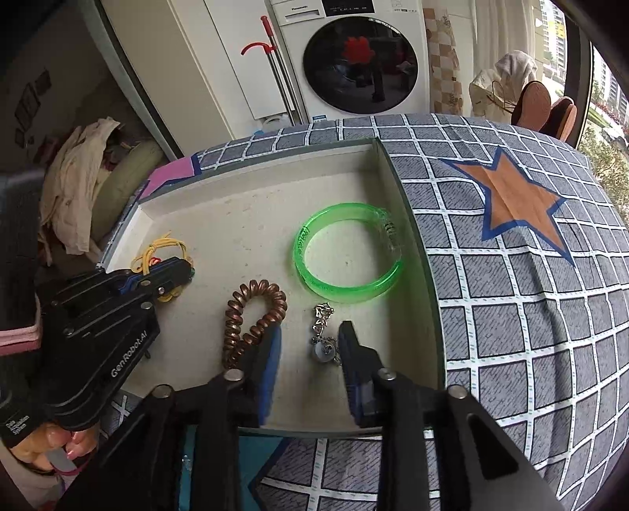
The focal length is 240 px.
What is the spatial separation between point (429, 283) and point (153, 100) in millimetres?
1074

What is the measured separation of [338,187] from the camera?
204 millimetres

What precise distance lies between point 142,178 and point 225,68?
1.954 ft

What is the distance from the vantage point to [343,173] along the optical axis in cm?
21.2

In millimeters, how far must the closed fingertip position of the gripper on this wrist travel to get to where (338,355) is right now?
20

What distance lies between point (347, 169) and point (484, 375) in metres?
0.198

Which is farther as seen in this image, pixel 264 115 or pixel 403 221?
pixel 264 115

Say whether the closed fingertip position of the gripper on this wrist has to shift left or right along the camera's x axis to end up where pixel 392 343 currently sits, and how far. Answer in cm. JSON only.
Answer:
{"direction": "right", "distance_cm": 4.7}

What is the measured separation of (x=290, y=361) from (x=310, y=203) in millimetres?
129

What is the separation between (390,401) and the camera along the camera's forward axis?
2.56 inches

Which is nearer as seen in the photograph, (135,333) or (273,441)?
(135,333)

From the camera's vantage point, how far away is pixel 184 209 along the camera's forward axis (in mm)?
250

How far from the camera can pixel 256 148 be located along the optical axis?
0.288 meters

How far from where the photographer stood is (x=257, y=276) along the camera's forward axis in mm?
173

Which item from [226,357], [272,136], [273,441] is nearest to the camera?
[273,441]

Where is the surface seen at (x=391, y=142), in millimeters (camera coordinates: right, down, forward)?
(94, -140, 233)

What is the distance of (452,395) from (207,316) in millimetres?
160

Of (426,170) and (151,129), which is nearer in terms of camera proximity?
(426,170)

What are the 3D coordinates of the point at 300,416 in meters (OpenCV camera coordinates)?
(-0.004, 0.083, 0.117)

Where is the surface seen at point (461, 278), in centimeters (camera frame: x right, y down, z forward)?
(10.1, 0.7, 13.6)

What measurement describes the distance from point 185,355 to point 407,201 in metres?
0.183

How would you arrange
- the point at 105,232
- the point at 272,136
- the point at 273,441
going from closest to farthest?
the point at 273,441 → the point at 272,136 → the point at 105,232

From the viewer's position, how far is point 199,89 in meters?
0.626

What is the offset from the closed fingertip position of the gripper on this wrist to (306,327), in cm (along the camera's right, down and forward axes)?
(-0.2, -0.1, 1.5)

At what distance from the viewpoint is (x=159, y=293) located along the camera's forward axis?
0.139 metres

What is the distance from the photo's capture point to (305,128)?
11.30 inches

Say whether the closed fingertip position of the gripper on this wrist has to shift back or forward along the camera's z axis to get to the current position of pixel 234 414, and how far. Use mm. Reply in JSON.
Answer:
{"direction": "back", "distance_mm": 67}
